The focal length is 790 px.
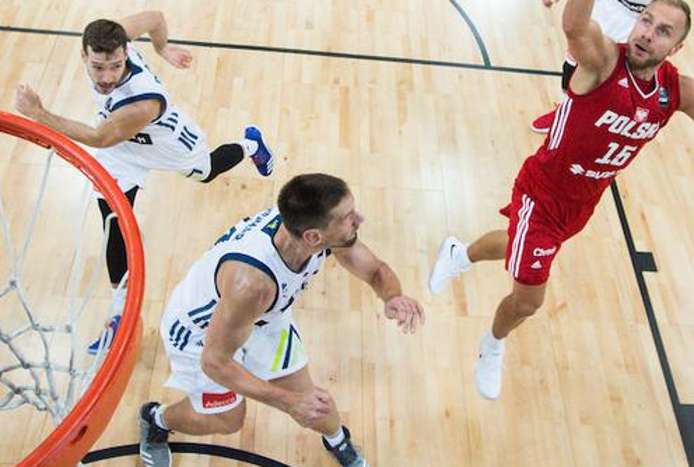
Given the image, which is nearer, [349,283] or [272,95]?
[349,283]

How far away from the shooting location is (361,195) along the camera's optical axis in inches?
172

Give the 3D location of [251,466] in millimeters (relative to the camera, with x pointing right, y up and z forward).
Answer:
(-401, -943, 3289)

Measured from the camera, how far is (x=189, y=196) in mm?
4178

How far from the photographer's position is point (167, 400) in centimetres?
341

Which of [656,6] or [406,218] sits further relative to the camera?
[406,218]

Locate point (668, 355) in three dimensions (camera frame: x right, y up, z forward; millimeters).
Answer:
(1491, -563, 3986)

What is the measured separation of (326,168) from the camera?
174 inches

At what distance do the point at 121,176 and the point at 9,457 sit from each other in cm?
125

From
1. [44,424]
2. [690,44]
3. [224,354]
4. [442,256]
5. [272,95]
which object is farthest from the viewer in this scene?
[690,44]

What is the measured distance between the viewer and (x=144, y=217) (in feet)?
13.2

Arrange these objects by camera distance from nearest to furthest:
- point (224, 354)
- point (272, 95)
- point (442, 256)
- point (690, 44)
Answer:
1. point (224, 354)
2. point (442, 256)
3. point (272, 95)
4. point (690, 44)

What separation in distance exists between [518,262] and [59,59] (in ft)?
9.94

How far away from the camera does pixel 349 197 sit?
2438 mm

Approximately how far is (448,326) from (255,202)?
1173 mm

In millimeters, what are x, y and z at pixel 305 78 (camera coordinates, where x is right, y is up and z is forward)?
(-267, 975, 4924)

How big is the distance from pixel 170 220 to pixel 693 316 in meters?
2.65

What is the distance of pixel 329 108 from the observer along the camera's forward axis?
4.77m

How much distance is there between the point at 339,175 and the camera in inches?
173

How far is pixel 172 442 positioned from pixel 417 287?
1.43m

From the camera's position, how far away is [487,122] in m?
4.89

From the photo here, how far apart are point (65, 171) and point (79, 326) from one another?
99 cm

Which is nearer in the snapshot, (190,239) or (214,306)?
(214,306)
